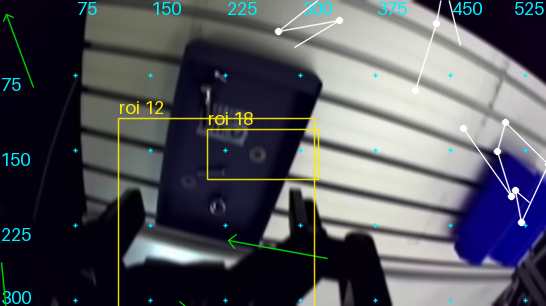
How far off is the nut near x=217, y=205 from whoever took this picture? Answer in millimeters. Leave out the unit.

352

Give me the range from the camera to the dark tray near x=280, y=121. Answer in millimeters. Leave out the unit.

310

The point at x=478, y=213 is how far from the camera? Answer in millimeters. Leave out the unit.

369

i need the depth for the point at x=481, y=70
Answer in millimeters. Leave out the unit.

287

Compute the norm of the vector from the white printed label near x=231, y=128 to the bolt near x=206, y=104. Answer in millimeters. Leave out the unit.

38

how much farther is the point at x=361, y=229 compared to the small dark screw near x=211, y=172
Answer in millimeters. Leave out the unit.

63

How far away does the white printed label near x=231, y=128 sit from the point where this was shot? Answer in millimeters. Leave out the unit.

312

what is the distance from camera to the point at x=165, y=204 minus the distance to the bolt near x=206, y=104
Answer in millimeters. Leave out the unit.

59

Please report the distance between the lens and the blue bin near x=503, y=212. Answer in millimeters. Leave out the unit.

321

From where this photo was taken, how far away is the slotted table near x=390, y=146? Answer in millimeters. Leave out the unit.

332

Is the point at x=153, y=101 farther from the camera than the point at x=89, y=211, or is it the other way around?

point at x=89, y=211

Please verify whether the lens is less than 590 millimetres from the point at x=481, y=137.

Yes

